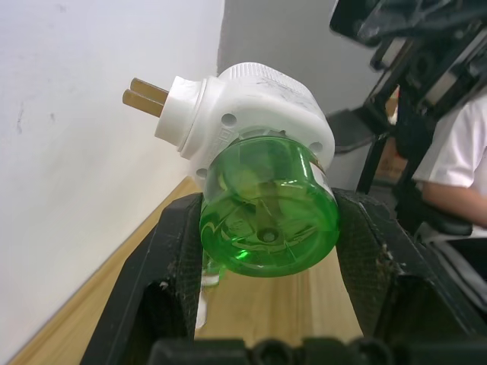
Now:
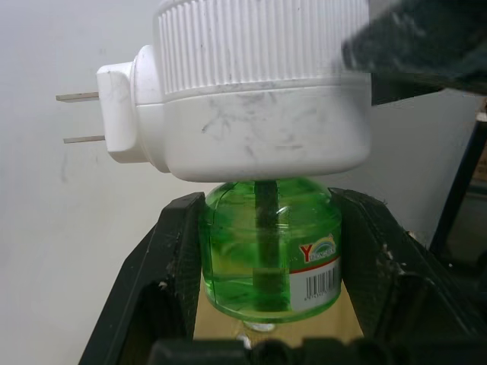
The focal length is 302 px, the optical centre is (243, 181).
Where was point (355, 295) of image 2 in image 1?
on the gripper
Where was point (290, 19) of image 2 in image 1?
out of view
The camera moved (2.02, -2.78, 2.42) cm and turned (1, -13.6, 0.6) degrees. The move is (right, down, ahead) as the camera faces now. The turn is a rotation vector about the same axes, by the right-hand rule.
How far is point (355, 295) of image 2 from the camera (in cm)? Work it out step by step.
Same point in image 1: it moves with the camera, so can't triangulate
Depth ≈ 7.7 cm
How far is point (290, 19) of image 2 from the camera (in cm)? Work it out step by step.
Same point in image 1: out of view, so can't triangulate
Depth ≈ 5.8 cm
